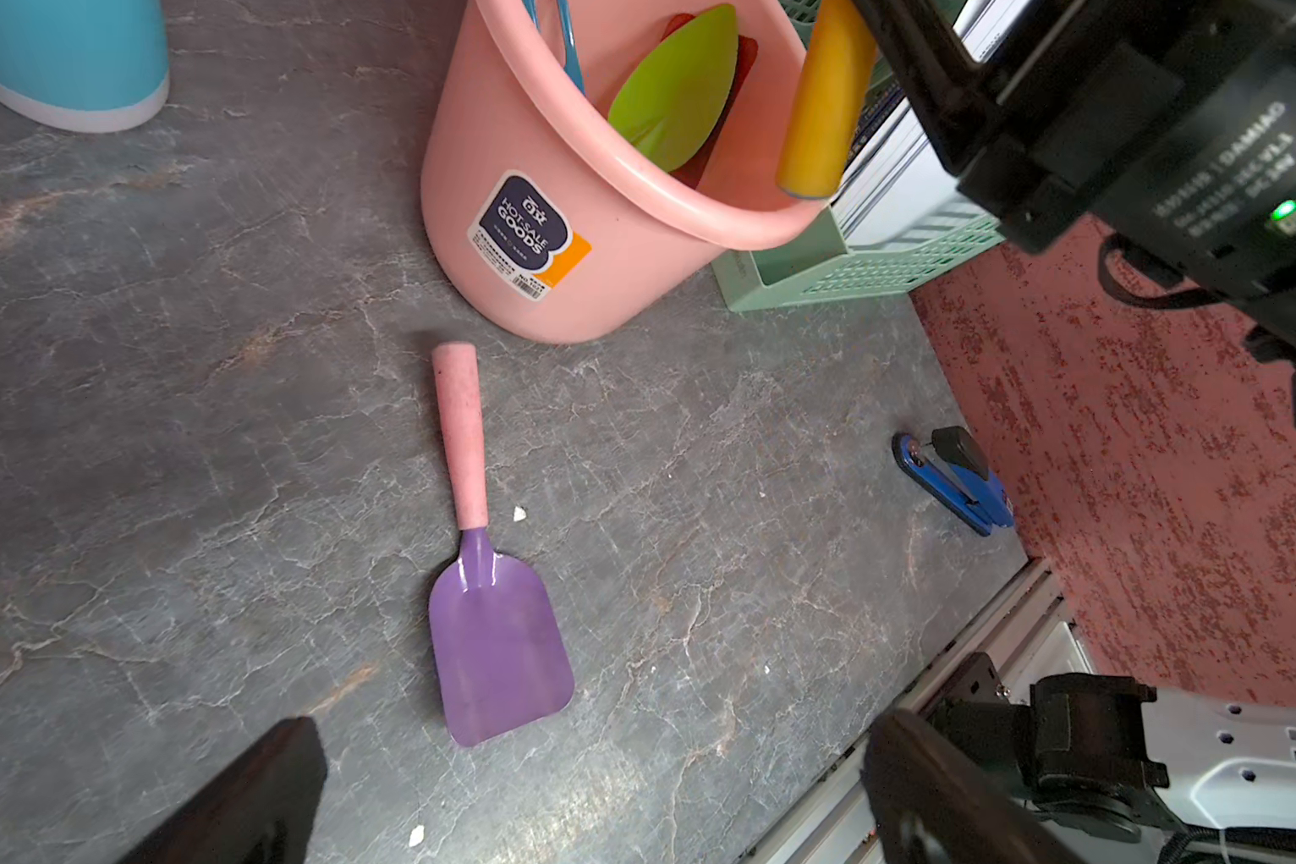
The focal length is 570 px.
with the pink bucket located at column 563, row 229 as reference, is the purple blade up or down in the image down
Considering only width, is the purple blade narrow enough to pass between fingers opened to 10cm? yes
